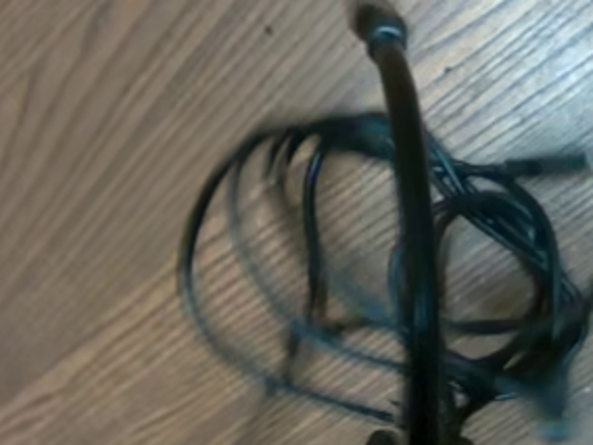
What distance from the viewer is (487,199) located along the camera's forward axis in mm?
284

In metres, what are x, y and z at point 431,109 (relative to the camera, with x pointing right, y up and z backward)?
(0.059, 0.050, -0.293)

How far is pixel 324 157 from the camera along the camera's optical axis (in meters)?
0.312

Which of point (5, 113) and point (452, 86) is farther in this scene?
point (5, 113)

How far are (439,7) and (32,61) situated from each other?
20.7 centimetres

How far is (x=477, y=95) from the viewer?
0.285m

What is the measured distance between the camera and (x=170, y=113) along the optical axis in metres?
0.341

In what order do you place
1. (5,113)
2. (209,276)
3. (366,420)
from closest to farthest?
(366,420) < (209,276) < (5,113)

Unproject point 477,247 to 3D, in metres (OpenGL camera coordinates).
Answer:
(0.078, -0.011, -0.286)

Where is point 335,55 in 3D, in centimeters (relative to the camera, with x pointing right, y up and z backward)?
(1.8, 7.5, -30.8)

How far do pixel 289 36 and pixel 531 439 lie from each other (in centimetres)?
21.1

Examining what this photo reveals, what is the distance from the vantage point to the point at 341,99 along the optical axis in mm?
308

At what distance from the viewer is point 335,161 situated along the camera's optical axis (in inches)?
12.22

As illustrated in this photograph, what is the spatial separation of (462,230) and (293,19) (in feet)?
0.404

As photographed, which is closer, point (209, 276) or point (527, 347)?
point (527, 347)

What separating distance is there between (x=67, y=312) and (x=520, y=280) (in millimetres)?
226

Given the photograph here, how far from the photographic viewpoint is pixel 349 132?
30.7cm

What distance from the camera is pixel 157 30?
341 millimetres

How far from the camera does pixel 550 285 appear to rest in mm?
276

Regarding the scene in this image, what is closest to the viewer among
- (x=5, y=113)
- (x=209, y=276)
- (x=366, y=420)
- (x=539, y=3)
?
(x=539, y=3)

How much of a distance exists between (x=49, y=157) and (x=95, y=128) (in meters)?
0.030

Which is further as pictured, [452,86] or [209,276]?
[209,276]

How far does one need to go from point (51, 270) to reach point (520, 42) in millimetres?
255
